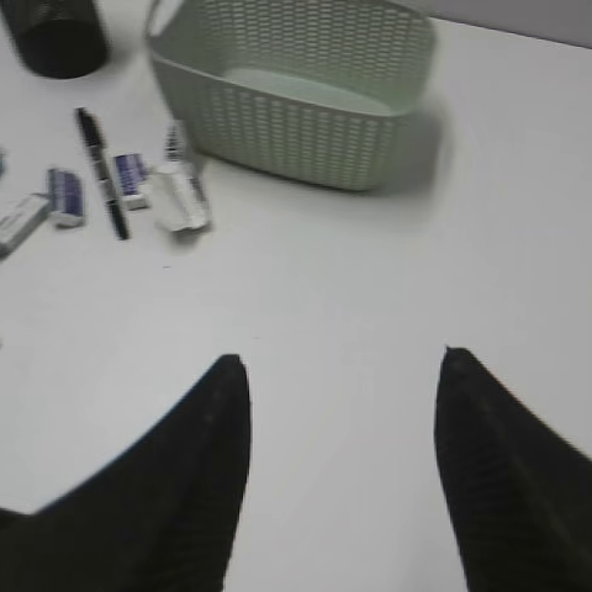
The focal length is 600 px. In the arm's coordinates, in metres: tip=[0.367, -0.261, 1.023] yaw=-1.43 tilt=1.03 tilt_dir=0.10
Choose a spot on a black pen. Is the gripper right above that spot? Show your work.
Black pen: pixel (91, 135)
Going straight down, the gripper lands at: (311, 583)
Error right in the image ≈ -0.178 m
Error up in the image ≈ 0.319 m
Image right, in the arm's axes = (cos(yaw), sin(yaw)) = (cos(-1.43), sin(-1.43)) = (0.140, -0.990)
Image up, in the arm's axes = (-sin(yaw), cos(yaw)) = (0.990, 0.140)
Move = error right * image right + error up * image up = -0.178 * (0.140, -0.990) + 0.319 * (0.990, 0.140) = (0.291, 0.221) m
Target = tip + move = (0.367, -0.261) + (0.291, 0.221) = (0.658, -0.040) m
Length of the move = sqrt(0.291^2 + 0.221^2) = 0.365 m
Lined up (within 0.02 m)? 0.365 >= 0.02, so no
